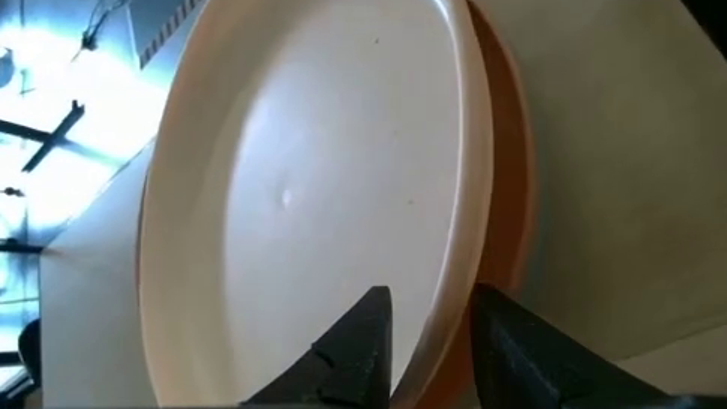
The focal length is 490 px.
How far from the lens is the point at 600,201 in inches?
5.34

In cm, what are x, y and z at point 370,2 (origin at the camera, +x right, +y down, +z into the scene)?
(0.3, -6.9, 16.8)

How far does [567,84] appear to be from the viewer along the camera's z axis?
0.149m

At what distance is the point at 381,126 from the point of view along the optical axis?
161 mm

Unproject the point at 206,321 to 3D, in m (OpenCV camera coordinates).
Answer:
(-0.066, 0.050, 0.207)

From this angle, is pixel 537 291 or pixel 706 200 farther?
pixel 537 291

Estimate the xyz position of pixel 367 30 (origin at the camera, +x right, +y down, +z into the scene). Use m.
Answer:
(0.002, -0.060, 0.169)

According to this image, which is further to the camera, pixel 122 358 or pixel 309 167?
pixel 122 358

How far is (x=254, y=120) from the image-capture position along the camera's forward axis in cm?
22.0

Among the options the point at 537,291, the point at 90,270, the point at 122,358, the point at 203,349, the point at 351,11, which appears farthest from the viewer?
the point at 90,270

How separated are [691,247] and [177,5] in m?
2.745

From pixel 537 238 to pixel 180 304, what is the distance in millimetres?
151

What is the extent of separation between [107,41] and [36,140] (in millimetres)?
839

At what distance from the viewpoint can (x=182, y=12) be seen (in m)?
2.428

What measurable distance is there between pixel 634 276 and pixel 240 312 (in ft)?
0.474

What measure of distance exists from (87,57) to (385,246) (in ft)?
11.372

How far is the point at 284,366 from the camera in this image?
170mm

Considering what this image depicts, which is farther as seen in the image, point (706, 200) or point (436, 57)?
point (436, 57)

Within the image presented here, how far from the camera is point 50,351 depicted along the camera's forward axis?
330 millimetres

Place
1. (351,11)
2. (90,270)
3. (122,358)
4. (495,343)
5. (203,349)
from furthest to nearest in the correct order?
(90,270), (122,358), (203,349), (351,11), (495,343)

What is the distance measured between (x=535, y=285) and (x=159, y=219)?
0.165 metres

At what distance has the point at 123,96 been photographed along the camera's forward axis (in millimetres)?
2652

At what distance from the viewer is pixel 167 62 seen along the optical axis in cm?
243.2
